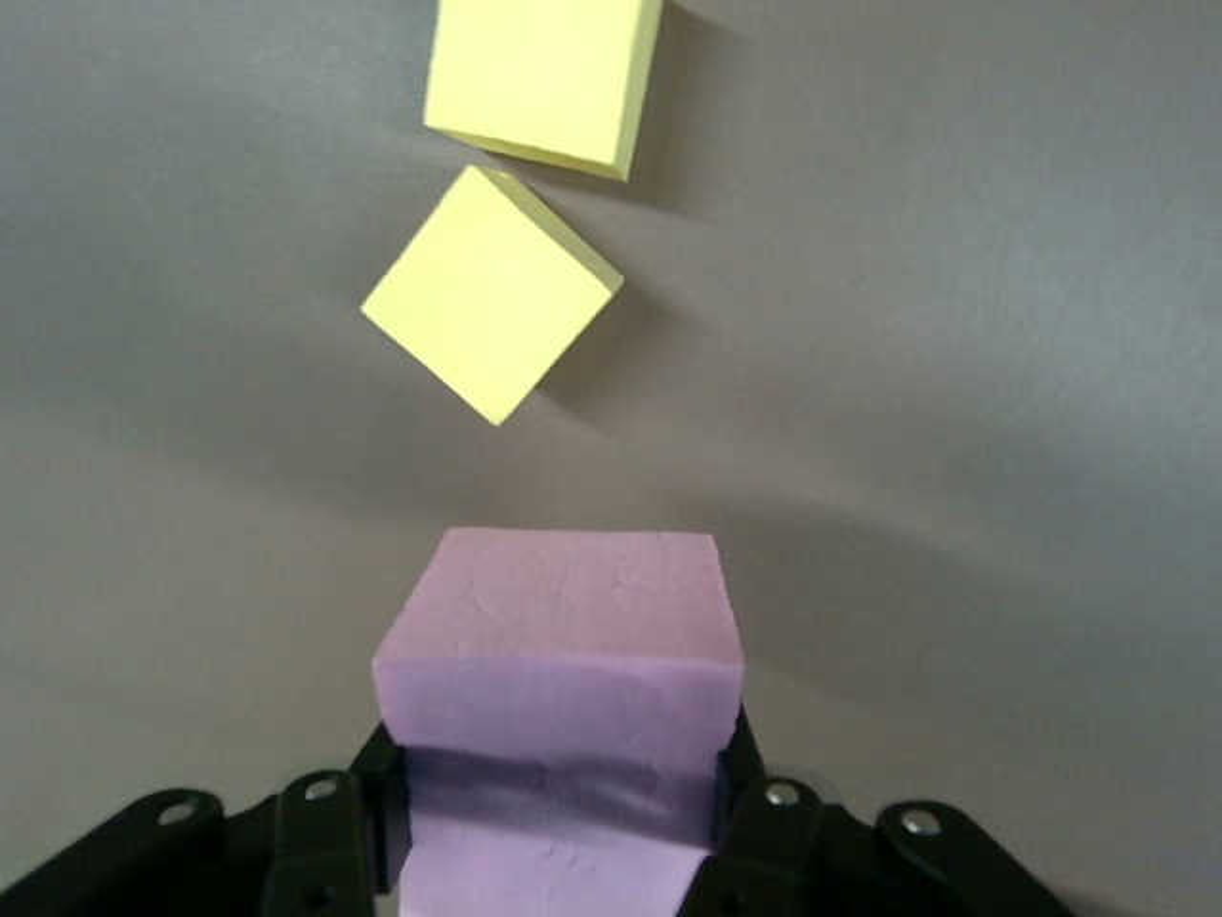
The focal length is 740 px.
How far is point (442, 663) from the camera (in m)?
0.124
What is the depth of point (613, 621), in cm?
13.6
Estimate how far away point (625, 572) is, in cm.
15.6
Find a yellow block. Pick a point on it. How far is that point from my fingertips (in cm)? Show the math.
Where the fingertips would meet: at (570, 746), depth ≈ 16.4 cm
Yellow block: at (493, 287), depth ≈ 23.5 cm
Forward = object depth - fingertip depth = 23.5 - 16.4 = 7.1 cm
Right of the fingertips ≈ -2.9 cm
Down from the fingertips ≈ -11.9 cm
Distance = sqrt(forward^2 + right^2 + down^2) = sqrt(7.1^2 + (-2.9)^2 + (-11.9)^2) = 14.2 cm
